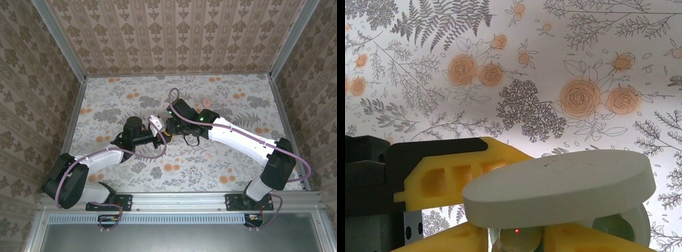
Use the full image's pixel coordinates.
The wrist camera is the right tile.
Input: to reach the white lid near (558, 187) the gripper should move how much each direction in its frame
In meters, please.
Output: right by 0.012, up by 0.026 and back by 0.009
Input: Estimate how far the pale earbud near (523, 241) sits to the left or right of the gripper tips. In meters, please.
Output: right by 0.002
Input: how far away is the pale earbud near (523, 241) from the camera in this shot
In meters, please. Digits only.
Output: 0.087
